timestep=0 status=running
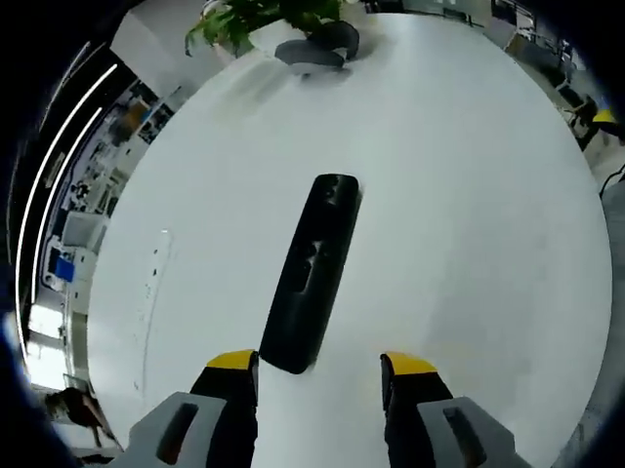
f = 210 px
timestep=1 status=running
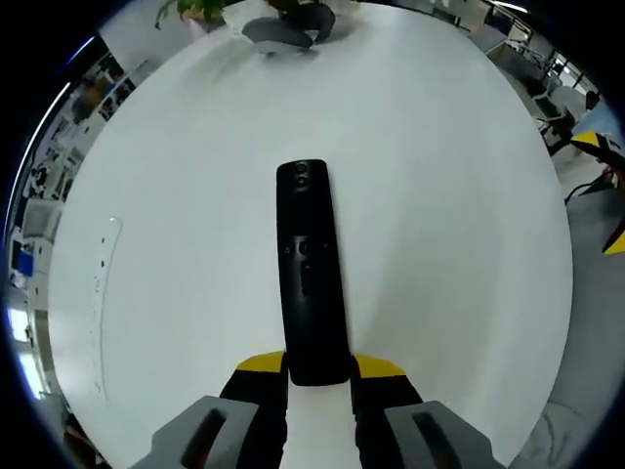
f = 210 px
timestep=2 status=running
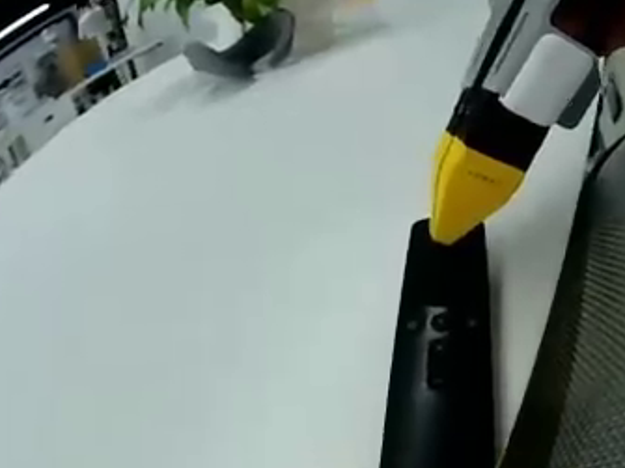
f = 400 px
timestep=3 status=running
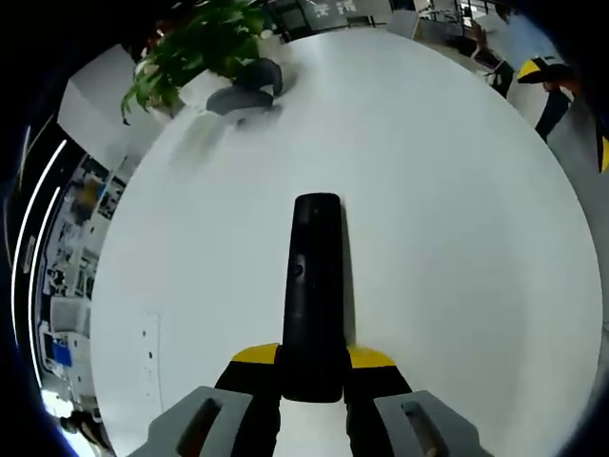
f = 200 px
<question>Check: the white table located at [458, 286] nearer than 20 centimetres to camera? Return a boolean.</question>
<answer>true</answer>
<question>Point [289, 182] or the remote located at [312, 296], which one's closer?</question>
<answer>the remote located at [312, 296]</answer>
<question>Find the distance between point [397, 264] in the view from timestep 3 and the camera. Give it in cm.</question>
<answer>approximately 14.2 centimetres</answer>
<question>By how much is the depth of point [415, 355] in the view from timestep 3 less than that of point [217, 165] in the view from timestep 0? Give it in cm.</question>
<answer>13.5 centimetres</answer>
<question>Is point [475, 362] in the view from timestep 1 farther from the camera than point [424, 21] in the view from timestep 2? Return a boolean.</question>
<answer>false</answer>
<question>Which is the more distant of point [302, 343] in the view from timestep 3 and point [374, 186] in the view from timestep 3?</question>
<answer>point [374, 186] in the view from timestep 3</answer>
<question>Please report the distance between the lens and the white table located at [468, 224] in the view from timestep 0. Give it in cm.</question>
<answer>approximately 13.5 centimetres</answer>
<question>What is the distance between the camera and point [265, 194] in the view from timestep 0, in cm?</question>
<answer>approximately 19.9 centimetres</answer>
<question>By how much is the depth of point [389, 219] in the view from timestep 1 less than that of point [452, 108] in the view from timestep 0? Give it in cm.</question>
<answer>2.5 centimetres</answer>
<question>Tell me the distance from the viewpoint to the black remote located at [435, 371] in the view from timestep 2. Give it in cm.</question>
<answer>approximately 12.2 centimetres</answer>
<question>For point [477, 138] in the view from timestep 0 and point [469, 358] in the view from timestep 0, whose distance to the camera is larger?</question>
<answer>point [477, 138] in the view from timestep 0</answer>
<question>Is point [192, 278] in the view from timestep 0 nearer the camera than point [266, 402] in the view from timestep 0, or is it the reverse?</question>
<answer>point [266, 402] in the view from timestep 0</answer>
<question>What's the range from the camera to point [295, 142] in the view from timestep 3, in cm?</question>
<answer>approximately 22.9 centimetres</answer>
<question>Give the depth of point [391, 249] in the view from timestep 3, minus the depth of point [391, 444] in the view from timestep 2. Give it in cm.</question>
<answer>3.9 centimetres</answer>
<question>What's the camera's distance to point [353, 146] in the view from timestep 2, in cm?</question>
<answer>approximately 30.0 centimetres</answer>
